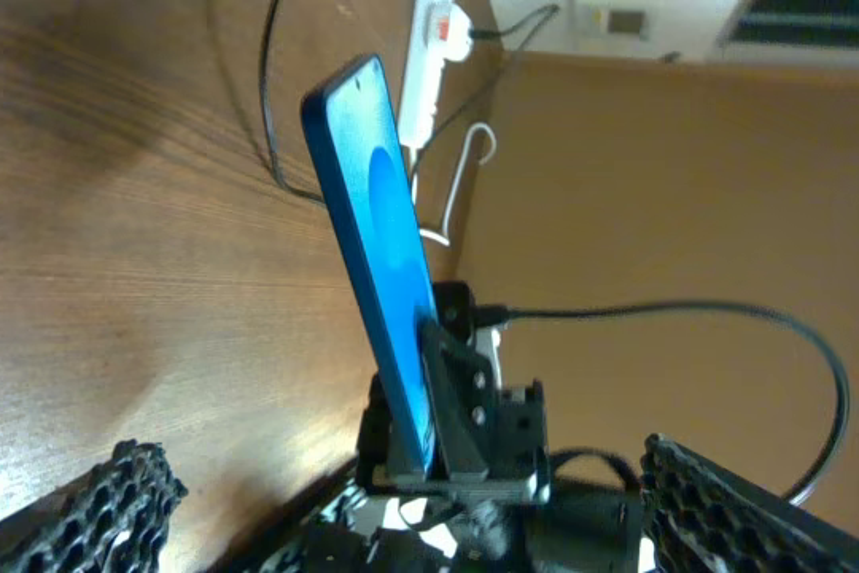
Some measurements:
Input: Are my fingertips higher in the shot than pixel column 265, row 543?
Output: yes
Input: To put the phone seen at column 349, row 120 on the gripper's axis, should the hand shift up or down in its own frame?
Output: up
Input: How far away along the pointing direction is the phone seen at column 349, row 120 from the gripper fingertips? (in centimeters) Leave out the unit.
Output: 9.3
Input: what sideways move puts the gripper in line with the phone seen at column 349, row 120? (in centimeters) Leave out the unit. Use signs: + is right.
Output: -1.8
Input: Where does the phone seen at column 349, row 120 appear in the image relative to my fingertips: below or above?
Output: above
